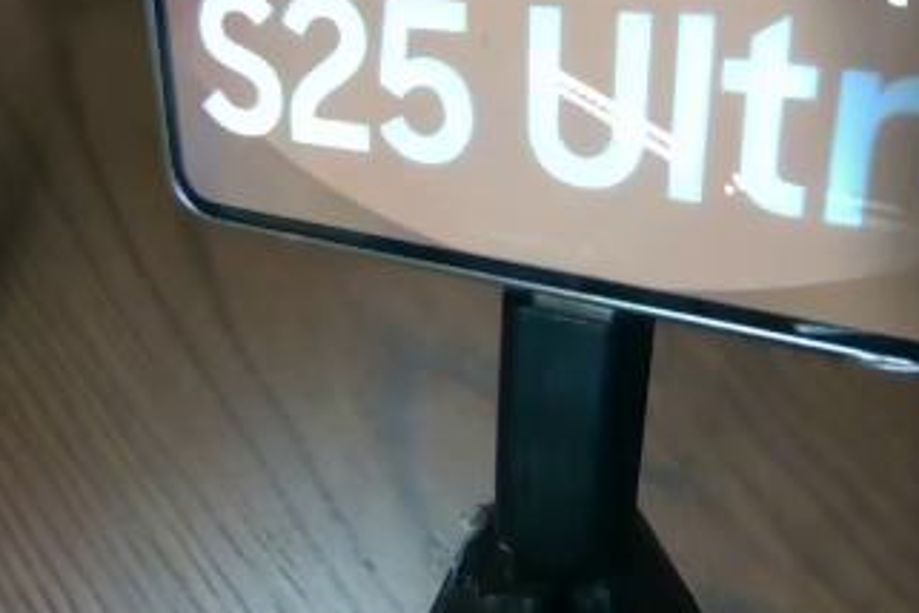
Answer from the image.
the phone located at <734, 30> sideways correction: 1.3 cm to the right
